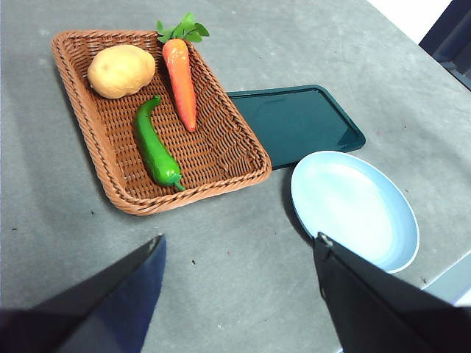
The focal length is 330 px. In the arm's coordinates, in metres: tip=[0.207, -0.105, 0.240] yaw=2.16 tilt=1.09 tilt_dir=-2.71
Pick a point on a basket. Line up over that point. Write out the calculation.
Basket: pixel (96, 140)
Going straight down, the gripper lands: below the picture
Error right in the picture: about -0.110 m
Error up in the picture: about 0.192 m
Picture right, in the arm's axes = (cos(yaw), sin(yaw)) = (cos(2.16), sin(2.16)) = (-0.556, 0.831)
Picture up, in the arm's axes = (-sin(yaw), cos(yaw)) = (-0.831, -0.556)
Move = error right * picture right + error up * picture up = -0.110 * (-0.556, 0.831) + 0.192 * (-0.831, -0.556) = (-0.098, -0.198) m
New position = tip + move = (0.207, -0.105) + (-0.098, -0.198) = (0.109, -0.303) m
Length of the move = sqrt((-0.098)^2 + (-0.198)^2) = 0.221 m
Lined up to begin with (within 0.02 m)? 0.221 >= 0.02, so no
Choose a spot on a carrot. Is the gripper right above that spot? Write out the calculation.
Carrot: pixel (179, 80)
Going straight down, the gripper lands: below the picture
Error right in the picture: about -0.039 m
Error up in the picture: about 0.343 m
Picture right, in the arm's axes = (cos(yaw), sin(yaw)) = (cos(2.16), sin(2.16)) = (-0.556, 0.831)
Picture up, in the arm's axes = (-sin(yaw), cos(yaw)) = (-0.831, -0.556)
Move = error right * picture right + error up * picture up = -0.039 * (-0.556, 0.831) + 0.343 * (-0.831, -0.556) = (-0.263, -0.223) m
New position = tip + move = (0.207, -0.105) + (-0.263, -0.223) = (-0.056, -0.328) m
Length of the move = sqrt((-0.263)^2 + (-0.223)^2) = 0.345 m
Lined up (within 0.02 m)? 0.345 >= 0.02, so no
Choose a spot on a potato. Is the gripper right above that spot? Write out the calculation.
Potato: pixel (121, 70)
Going straight down, the gripper lands: below the picture
Error right in the picture: about -0.114 m
Error up in the picture: about 0.318 m
Picture right, in the arm's axes = (cos(yaw), sin(yaw)) = (cos(2.16), sin(2.16)) = (-0.556, 0.831)
Picture up, in the arm's axes = (-sin(yaw), cos(yaw)) = (-0.831, -0.556)
Move = error right * picture right + error up * picture up = -0.114 * (-0.556, 0.831) + 0.318 * (-0.831, -0.556) = (-0.201, -0.272) m
New position = tip + move = (0.207, -0.105) + (-0.201, -0.272) = (0.006, -0.377) m
Length of the move = sqrt((-0.201)^2 + (-0.272)^2) = 0.338 m
Lined up (within 0.02 m)? 0.338 >= 0.02, so no
